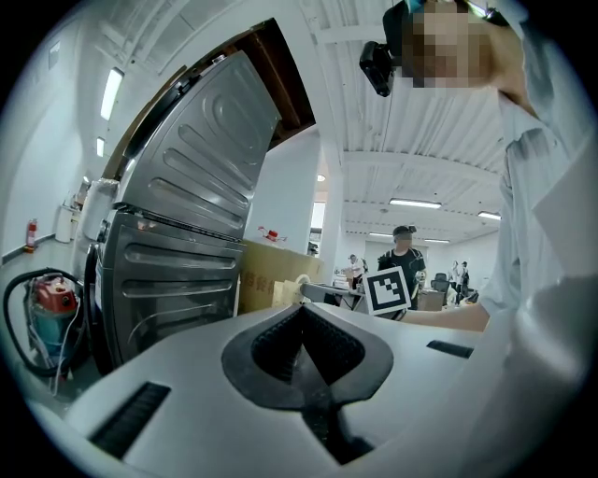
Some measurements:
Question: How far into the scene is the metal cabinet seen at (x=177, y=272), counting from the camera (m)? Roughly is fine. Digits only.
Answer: 0.34

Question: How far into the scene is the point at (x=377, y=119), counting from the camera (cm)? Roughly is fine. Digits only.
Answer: 134

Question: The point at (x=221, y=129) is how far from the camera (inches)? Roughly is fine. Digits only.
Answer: 16

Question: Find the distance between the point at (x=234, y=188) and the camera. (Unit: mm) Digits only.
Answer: 536

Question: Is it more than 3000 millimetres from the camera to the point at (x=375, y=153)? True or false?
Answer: False

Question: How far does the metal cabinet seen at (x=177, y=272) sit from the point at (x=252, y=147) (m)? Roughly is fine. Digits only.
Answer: 0.60

